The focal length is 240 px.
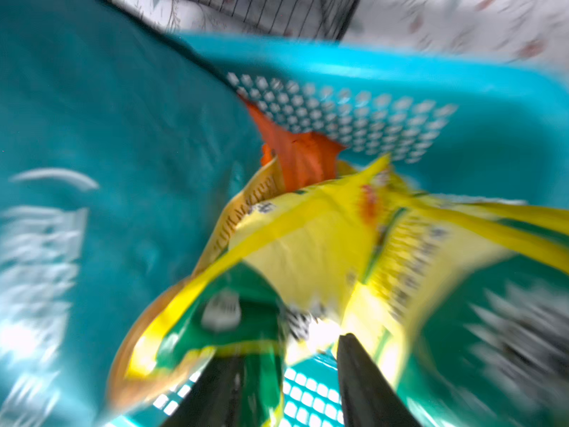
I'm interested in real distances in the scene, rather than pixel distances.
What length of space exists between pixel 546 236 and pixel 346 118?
11.0cm

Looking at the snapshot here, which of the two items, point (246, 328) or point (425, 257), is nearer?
point (246, 328)

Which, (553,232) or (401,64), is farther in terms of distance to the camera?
(401,64)

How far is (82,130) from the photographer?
6.2cm

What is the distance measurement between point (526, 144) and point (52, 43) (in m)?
0.170

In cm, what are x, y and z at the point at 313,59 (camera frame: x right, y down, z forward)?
(1.5, -7.2, 11.8)

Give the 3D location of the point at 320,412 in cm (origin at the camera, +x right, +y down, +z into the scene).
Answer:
(3.2, 16.3, 21.1)

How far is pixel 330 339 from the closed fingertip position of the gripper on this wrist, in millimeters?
22

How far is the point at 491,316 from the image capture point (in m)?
0.077

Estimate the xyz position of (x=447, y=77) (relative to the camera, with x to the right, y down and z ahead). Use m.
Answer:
(0.073, -0.056, 0.102)

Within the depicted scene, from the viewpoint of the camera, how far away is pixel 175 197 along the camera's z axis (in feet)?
0.258

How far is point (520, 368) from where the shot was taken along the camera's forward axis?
0.069 m

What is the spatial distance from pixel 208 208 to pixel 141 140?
29 mm

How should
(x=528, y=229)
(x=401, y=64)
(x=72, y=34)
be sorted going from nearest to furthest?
1. (x=72, y=34)
2. (x=528, y=229)
3. (x=401, y=64)

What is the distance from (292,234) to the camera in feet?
0.310

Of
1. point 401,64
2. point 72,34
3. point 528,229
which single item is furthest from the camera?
point 401,64

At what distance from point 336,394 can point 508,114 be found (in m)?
0.236

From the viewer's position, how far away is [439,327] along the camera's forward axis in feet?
0.284

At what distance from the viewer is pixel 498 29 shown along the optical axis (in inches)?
6.88

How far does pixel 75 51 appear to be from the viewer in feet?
0.205

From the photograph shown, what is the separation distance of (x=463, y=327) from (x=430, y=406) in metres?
0.028

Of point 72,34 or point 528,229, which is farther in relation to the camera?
point 528,229

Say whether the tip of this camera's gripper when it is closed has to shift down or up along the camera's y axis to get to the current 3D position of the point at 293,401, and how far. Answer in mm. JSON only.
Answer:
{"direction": "down", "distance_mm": 109}

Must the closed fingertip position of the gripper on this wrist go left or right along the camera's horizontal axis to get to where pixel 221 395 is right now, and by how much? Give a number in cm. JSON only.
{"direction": "left", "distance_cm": 2.1}

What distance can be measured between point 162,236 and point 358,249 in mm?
84

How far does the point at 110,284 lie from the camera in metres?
0.066

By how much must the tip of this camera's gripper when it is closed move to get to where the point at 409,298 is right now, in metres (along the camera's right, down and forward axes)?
(0.048, -0.016, 0.003)
